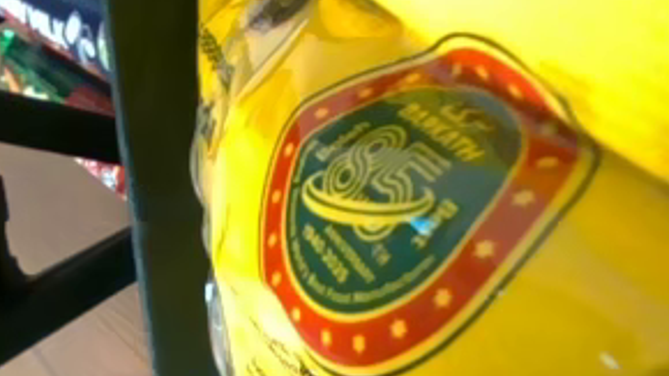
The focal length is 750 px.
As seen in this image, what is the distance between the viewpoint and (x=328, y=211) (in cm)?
9.0

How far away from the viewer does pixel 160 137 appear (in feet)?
0.41

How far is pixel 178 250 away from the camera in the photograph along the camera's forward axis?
13.1 cm

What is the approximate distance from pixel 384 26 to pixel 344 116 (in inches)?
0.55

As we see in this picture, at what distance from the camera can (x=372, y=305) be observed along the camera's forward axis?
8.5 cm

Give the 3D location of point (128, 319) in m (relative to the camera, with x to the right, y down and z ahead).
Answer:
(-0.096, 0.061, 0.338)

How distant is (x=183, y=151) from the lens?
0.418 ft

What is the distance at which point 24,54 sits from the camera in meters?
0.32

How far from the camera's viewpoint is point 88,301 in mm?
150

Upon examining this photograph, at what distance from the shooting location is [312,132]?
95 millimetres

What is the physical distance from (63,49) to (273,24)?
193 millimetres

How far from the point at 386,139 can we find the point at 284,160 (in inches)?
0.51

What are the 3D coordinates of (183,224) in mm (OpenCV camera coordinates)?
(-27, 6, 131)

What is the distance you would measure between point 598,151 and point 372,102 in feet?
0.08

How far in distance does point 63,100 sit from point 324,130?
0.757ft

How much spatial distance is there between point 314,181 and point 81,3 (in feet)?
0.65

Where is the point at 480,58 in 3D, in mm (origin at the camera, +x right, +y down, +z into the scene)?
(16, -15, 93)

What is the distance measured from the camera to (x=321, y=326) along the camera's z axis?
8.8 centimetres
